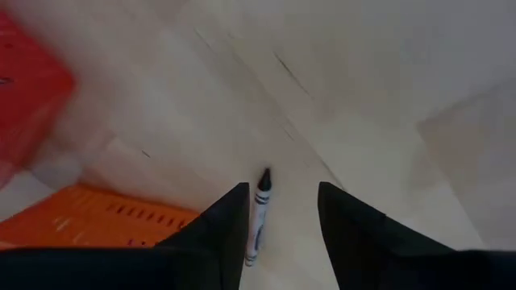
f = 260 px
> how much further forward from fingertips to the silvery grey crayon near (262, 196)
4.0 cm from the fingertips.
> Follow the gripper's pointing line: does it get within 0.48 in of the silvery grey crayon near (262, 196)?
No
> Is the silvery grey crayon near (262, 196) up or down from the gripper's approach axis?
It's down in the gripper's frame.
